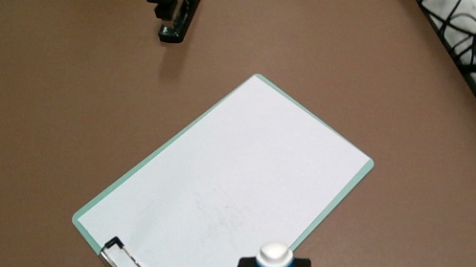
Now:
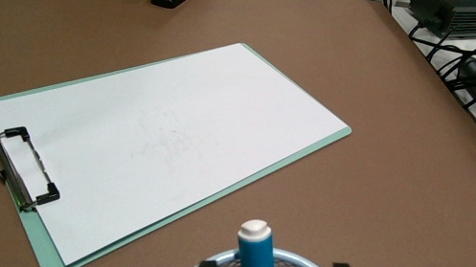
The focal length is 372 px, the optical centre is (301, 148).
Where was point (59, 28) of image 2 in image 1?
[95, 105]
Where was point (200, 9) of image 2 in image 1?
[207, 34]
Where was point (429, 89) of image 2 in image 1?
[444, 83]
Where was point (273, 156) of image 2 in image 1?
[312, 212]
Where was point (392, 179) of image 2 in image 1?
[414, 211]
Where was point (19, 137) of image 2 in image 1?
[116, 245]
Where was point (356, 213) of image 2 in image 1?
[388, 256]
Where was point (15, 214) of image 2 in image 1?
out of view
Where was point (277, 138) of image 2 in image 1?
[311, 191]
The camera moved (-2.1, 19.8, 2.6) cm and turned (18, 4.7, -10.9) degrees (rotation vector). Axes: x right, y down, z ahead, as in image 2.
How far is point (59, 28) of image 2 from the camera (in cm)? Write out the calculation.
Match in image 1: (95, 105)
Lens distortion: small
Corrected for the turn = (95, 105) rotated by (-18, -4.7, 10.9) degrees = (55, 180)
Disparity in y = 180 − 28 = 152 px
Pixels from centre = 180 − 148 = 32 px
Depth = (focal length × move down − pixels from centre × move ahead) / disparity = (372 × 19.8 − 32 × 2.6) / 152 = (7365.6 − 83.2) / 152 = 7282.4 / 152 = 47.9 cm
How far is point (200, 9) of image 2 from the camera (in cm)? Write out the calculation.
Match in image 1: (207, 34)
Lens distortion: small
Corrected for the turn = (207, 34) rotated by (-18, -4.7, 10.9) degrees = (191, 135)
Disparity in y = 135 − 9 = 126 px
Pixels from centre = 135 − 148 = -13 px
Depth = (focal length × move down − pixels from centre × move ahead) / disparity = (372 × 19.8 − (-13) × 2.6) / 126 = (7365.6 − (-33.8)) / 126 = 7399.4 / 126 = 58.7 cm
